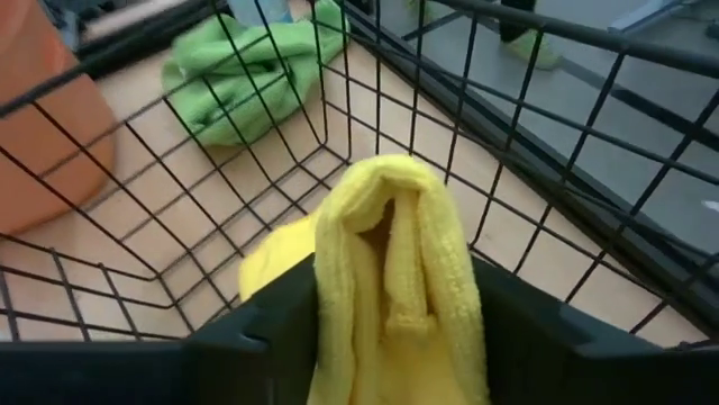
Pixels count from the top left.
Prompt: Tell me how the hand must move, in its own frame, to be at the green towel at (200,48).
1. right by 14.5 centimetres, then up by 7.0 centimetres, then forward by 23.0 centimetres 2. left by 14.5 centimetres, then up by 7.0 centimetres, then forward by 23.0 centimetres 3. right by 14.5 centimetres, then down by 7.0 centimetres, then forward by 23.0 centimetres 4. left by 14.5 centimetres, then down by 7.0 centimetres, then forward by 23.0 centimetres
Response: 2. left by 14.5 centimetres, then up by 7.0 centimetres, then forward by 23.0 centimetres

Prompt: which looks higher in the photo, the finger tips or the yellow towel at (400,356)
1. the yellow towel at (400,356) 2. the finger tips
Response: 2. the finger tips

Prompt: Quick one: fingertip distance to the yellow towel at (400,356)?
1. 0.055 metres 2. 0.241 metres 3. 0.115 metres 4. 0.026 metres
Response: 4. 0.026 metres

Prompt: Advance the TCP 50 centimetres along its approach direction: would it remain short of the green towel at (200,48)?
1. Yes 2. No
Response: 2. No

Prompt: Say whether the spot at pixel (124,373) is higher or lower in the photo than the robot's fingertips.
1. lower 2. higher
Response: 1. lower

